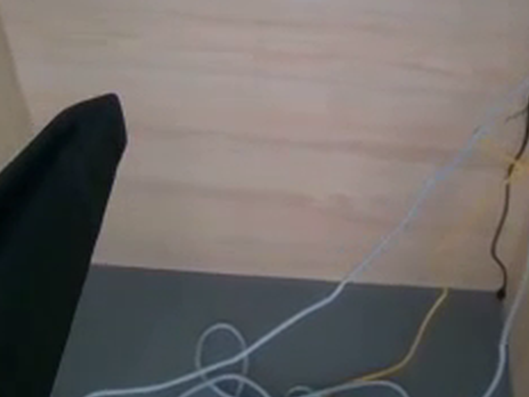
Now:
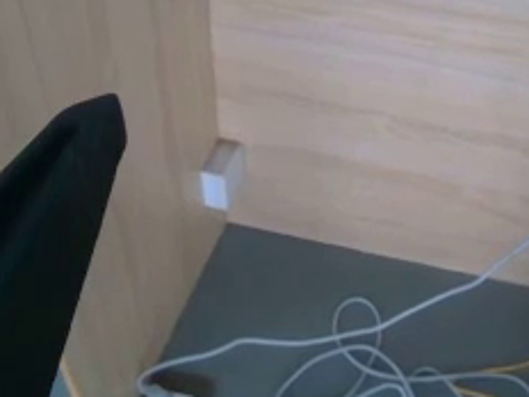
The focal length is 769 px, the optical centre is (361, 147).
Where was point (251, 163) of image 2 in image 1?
hidden
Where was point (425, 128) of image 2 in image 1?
[263, 143]
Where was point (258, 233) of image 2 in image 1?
[107, 271]
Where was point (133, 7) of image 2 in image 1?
out of view
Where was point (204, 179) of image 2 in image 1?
hidden
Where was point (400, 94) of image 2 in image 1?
[230, 111]
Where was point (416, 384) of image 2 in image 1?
out of view
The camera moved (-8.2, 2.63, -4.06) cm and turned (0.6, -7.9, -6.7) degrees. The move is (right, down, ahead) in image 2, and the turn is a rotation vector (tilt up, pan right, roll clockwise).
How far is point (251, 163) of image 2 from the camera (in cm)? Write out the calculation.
In image 1: hidden, so can't triangulate
Depth by eye ≈ 126.9 cm
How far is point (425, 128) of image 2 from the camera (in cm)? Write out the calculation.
In image 1: (263, 143)
Lens distortion: small
Without the rotation = (263, 143) rotated by (-0.6, 7.9, 6.7) degrees = (370, 146)
Parallax in x = 370 - 425 = -55 px
Pixels from centre = 370 - 361 = 9 px
Depth = (focal length × move right - pixels from centre × move ahead) / parallax = (769 × (-8.2) - 9 × (-4.06)) / (-55) = (-6305.8 - (-36.54)) / (-55) = -6269.26 / (-55) = 114.0 cm
